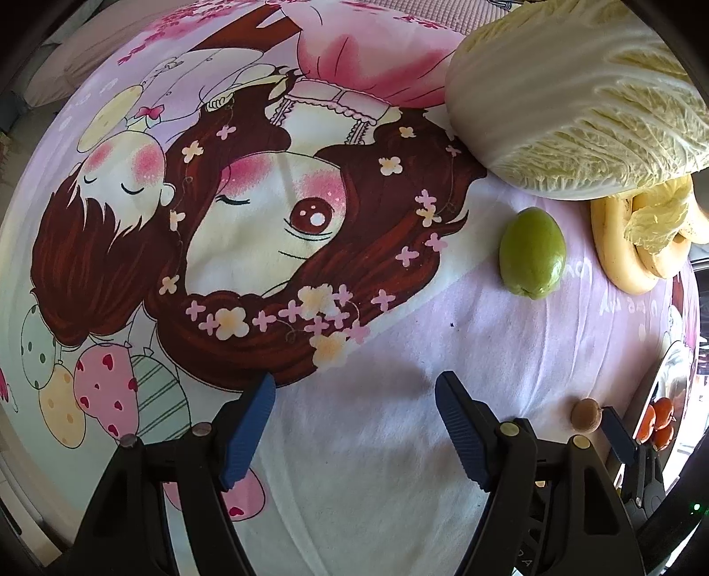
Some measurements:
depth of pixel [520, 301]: 5.2 inches
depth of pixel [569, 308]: 5.3 inches
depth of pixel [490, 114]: 3.5 inches
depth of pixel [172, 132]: 4.3 inches
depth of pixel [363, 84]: 5.2 inches
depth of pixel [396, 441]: 4.7 inches
